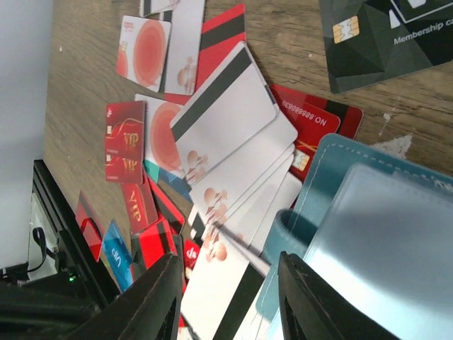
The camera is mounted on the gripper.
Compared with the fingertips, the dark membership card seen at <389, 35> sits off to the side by 6.5 centimetres to the right.
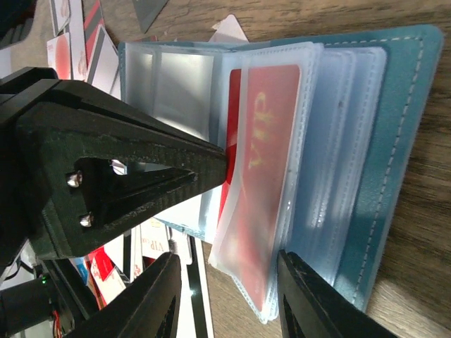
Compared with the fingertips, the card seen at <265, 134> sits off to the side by 1.2 centimetres to the right.
